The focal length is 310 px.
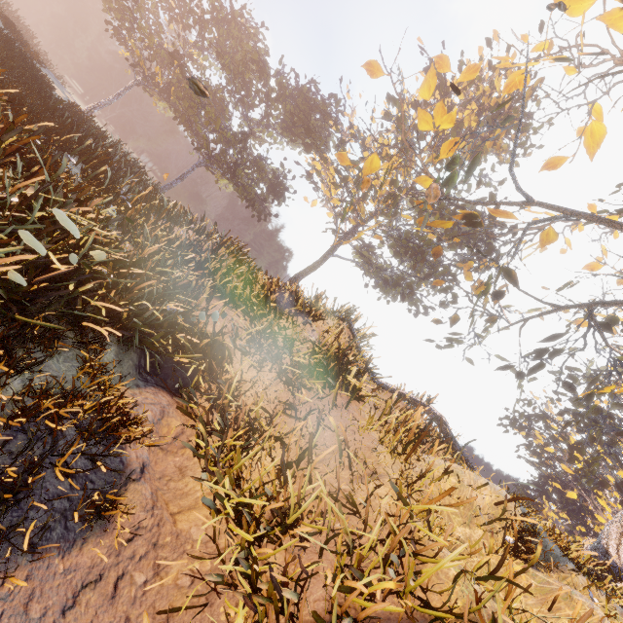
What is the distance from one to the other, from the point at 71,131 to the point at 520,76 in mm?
16576

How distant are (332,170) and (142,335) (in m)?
23.6

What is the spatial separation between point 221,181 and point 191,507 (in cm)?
3761

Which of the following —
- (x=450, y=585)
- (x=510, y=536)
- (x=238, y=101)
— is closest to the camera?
(x=450, y=585)

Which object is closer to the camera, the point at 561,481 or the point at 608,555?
the point at 608,555

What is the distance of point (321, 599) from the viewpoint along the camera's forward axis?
4230mm

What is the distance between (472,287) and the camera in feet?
53.3

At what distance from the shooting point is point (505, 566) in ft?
20.4

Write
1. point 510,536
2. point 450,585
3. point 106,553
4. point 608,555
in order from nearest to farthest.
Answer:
point 106,553, point 450,585, point 510,536, point 608,555

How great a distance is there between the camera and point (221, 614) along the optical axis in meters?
4.04

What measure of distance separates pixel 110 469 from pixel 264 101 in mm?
32738

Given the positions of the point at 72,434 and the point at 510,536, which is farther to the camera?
the point at 510,536

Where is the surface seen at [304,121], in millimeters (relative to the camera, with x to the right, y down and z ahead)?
(-681, -17755, 29062)

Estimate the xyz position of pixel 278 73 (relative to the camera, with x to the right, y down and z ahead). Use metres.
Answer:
(-3.03, -22.11, 28.94)

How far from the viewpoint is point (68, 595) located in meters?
3.44

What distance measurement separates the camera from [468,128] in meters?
28.2

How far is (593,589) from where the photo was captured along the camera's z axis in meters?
6.77

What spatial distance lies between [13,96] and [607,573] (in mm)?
24266

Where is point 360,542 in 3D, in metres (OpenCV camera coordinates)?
(0.78, 3.68, 4.95)

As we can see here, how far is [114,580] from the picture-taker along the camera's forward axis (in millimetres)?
3828

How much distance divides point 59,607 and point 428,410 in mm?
11045

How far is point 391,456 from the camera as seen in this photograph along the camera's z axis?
676cm

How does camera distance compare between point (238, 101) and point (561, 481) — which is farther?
point (561, 481)
